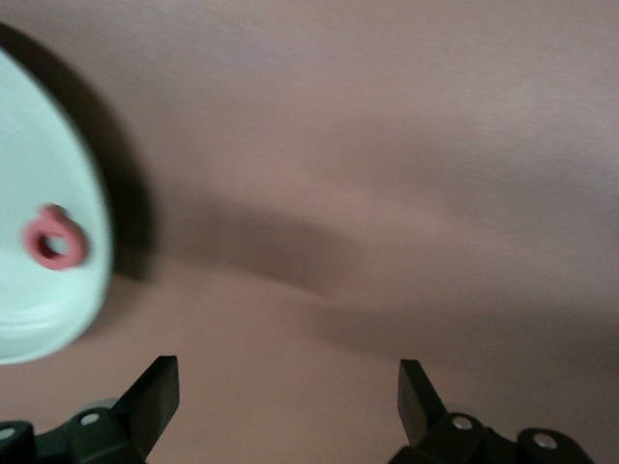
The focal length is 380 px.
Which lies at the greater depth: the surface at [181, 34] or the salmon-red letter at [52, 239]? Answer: the salmon-red letter at [52, 239]
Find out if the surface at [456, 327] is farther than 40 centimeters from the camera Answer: no
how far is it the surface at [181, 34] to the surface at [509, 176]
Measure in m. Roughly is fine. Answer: approximately 0.17 meters
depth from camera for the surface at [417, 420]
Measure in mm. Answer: approximately 123 millimeters
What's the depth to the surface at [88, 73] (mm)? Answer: approximately 184 millimeters
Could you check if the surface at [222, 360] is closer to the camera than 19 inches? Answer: yes
